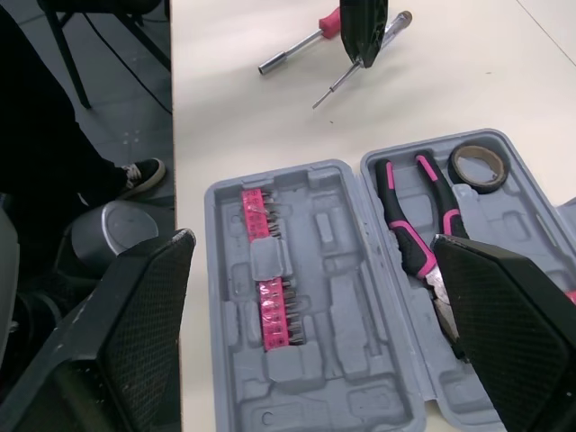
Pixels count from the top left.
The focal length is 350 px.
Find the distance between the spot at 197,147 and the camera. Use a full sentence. The distance from the camera to the spot at 197,147 is 0.33 meters.
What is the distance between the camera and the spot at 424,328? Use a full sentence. The spot at 424,328 lies at roughly 0.21 meters from the camera.
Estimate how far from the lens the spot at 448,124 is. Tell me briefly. The camera depth at the spot at 448,124 is 0.31 meters.
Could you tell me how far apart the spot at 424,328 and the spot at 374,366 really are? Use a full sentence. The direct distance between the spot at 424,328 and the spot at 374,366 works out to 0.04 meters.
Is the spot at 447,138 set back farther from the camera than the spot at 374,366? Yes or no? Yes.
